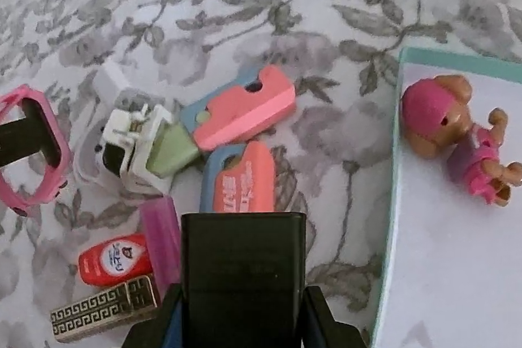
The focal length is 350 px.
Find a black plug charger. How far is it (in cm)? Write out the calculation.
Pixel: (245, 263)
Opposite edges: (182, 290), (303, 290)
Size in pixels = 303 − 182 = 121 px
True size ≈ 3.7 cm
Distance = focal length × true size / size in pixels = 350 × 3.7 / 121 = 10.7 cm
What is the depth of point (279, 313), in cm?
10.0
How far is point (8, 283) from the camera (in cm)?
23.0
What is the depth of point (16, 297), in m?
0.223
